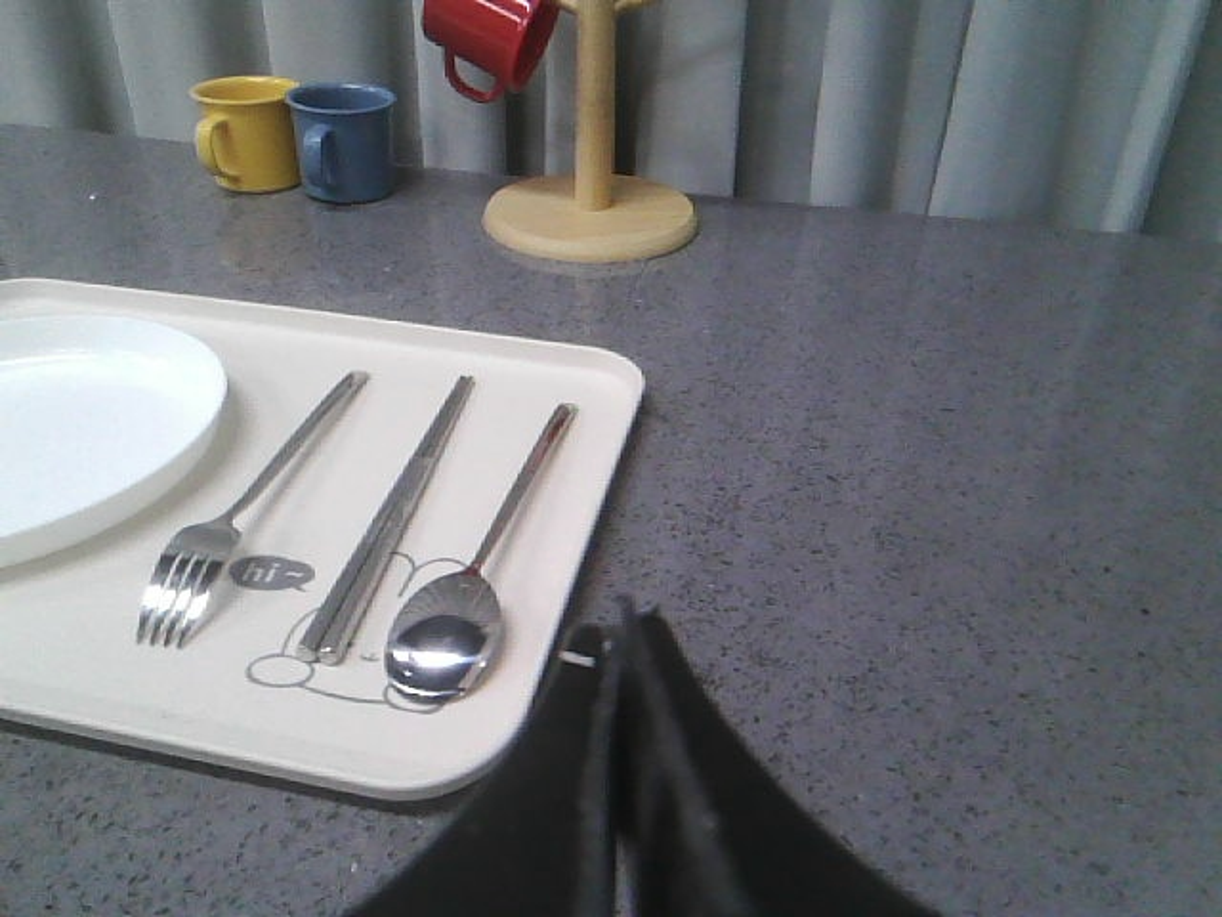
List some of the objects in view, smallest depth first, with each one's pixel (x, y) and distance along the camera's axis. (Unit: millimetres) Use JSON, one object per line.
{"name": "white tray", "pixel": [235, 696], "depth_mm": 302}
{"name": "metal spoon", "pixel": [445, 635], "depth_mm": 316}
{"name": "metal fork", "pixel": [178, 591], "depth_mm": 330}
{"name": "white plate", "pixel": [100, 417], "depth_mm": 429}
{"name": "wooden mug holder", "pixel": [594, 214], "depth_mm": 643}
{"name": "blue mug", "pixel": [342, 130], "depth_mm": 645}
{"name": "yellow mug", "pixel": [245, 136], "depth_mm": 666}

